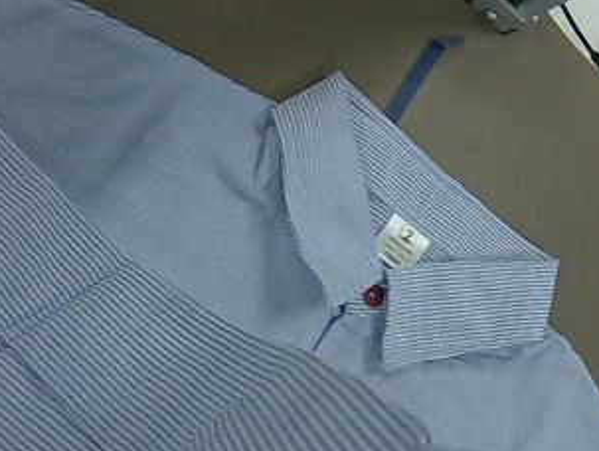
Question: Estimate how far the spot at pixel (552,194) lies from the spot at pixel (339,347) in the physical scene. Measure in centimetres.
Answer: 16.0

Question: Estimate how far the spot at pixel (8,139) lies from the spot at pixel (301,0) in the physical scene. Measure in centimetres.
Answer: 15.8

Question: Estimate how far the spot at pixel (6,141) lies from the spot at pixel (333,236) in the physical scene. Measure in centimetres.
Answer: 15.5

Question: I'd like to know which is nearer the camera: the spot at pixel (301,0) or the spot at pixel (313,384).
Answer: spot at pixel (313,384)

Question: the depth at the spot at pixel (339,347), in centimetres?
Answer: 45.8

